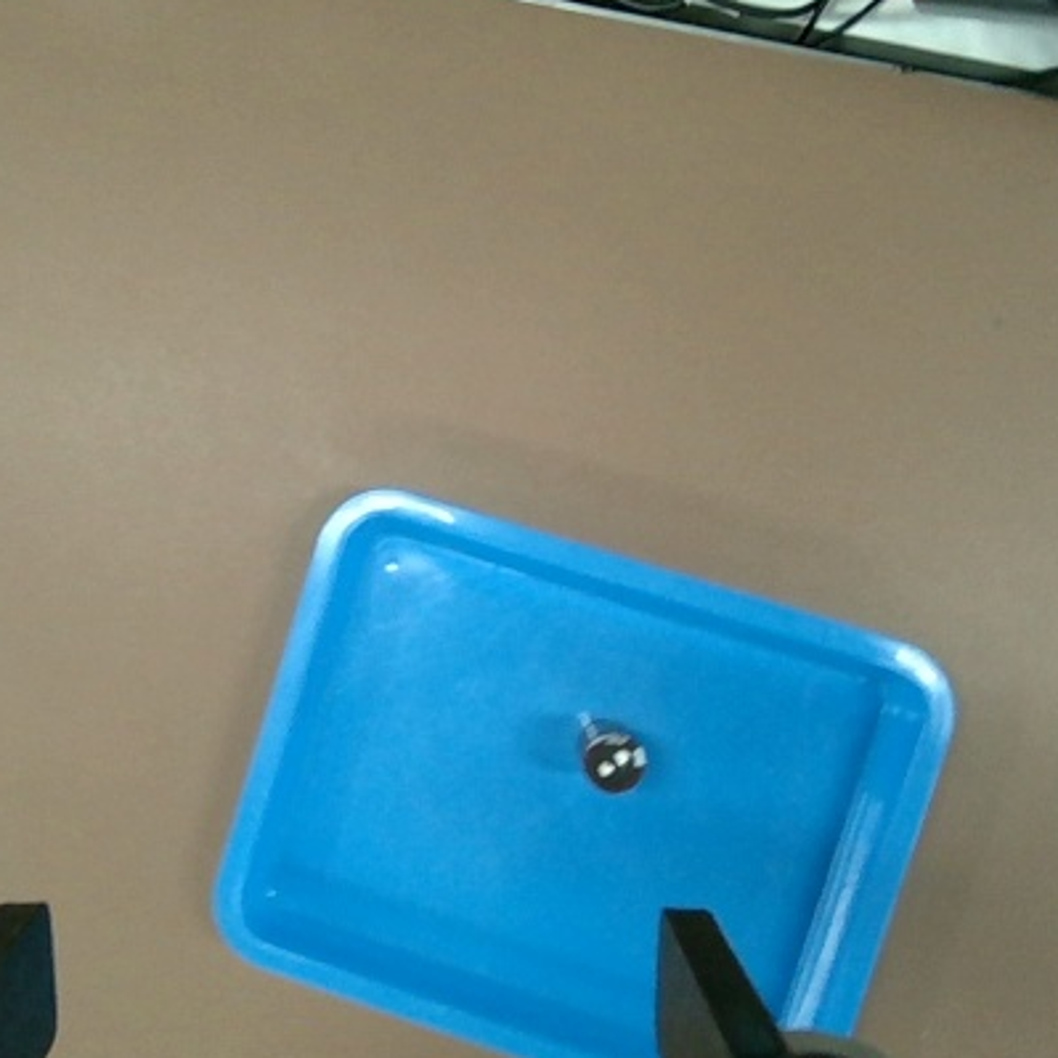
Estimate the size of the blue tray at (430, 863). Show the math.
Actual size: about 33.8 cm
Edge pixels: (265, 716), (892, 906)
Size in pixels = sqrt((892 - 265)^2 + (906 - 716)^2) = 655 px
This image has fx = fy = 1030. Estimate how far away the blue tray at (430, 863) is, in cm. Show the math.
Distance from the camera = focal length * actual size / size in pixels = 1030 * 33.8 / 655 = 53.2 cm
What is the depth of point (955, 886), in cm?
54.4
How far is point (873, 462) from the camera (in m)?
0.543
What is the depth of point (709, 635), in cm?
55.0
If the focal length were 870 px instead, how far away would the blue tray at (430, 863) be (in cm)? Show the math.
Distance from the camera = focal length * actual size / size in pixels = 870 * 33.8 / 655 = 44.9 cm
